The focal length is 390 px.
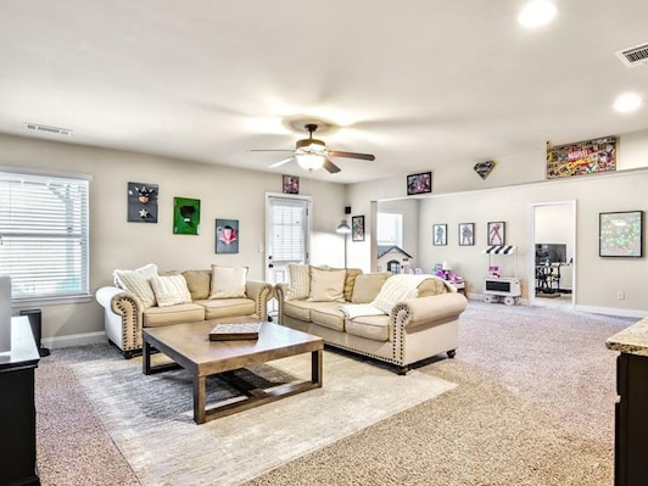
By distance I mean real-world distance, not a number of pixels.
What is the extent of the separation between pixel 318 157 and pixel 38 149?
3.34 m

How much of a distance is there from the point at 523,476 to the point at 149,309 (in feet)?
12.7

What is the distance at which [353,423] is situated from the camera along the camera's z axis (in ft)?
8.66

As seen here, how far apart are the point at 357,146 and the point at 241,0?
3.01 metres

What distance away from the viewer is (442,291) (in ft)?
13.7

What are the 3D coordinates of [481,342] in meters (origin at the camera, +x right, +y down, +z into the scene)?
(1.95, 1.23, 4.76)

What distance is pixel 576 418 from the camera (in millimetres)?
2617

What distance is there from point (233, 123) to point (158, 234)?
234 cm

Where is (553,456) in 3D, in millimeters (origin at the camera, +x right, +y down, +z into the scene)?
(1305, 1211, 2156)

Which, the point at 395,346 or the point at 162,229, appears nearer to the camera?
the point at 395,346

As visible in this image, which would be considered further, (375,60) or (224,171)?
(224,171)

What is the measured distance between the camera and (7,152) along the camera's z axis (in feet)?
15.0

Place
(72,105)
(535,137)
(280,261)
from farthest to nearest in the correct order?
(280,261) → (535,137) → (72,105)

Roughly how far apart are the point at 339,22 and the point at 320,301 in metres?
3.41

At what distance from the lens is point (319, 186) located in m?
7.39

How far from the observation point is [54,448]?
2.41m

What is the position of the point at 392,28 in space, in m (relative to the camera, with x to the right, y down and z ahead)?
(0.39, -1.22, 2.23)

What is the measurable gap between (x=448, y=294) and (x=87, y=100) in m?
3.77

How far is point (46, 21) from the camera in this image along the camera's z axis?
2.28m

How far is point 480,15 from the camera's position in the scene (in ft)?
6.77

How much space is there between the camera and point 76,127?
4249 millimetres

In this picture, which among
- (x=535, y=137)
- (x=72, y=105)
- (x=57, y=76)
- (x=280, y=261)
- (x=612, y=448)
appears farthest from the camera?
(x=280, y=261)

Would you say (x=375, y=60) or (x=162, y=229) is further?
(x=162, y=229)
